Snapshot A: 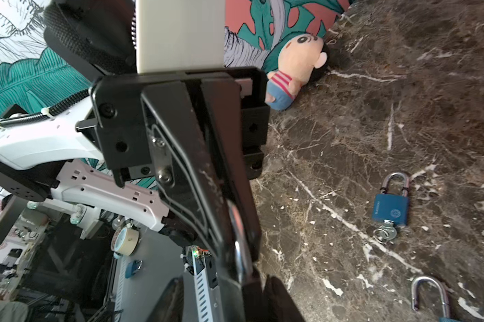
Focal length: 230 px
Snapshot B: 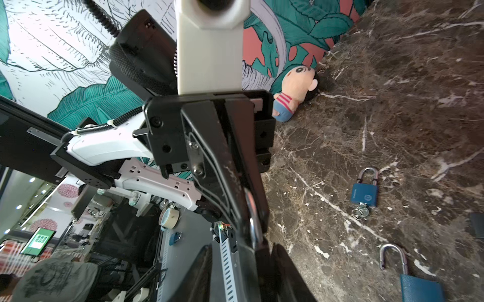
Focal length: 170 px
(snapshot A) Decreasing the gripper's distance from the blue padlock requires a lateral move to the right.
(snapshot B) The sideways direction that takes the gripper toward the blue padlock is right.
